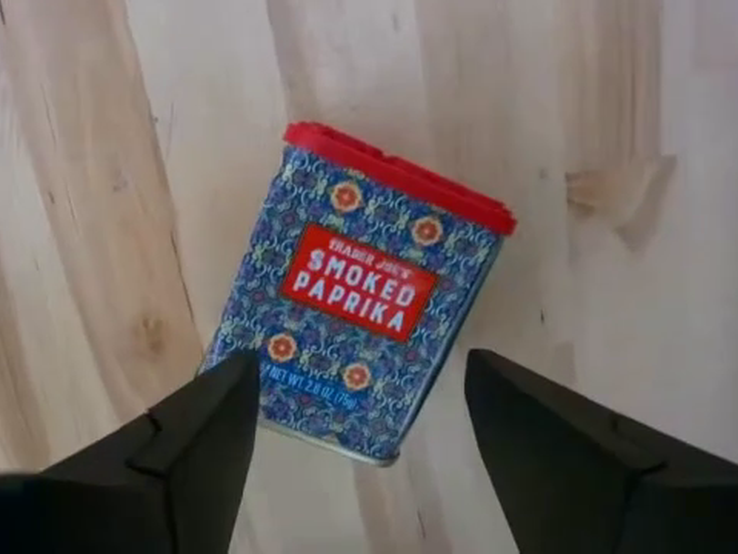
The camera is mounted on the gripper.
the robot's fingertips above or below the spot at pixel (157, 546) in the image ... above
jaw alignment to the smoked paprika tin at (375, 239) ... 0.00 meters right, 0.02 meters up
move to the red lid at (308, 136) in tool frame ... 0.01 meters left, 0.05 meters up, 0.03 meters forward
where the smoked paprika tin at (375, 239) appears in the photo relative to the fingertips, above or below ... above
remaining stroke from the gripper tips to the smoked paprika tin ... 0.03 meters
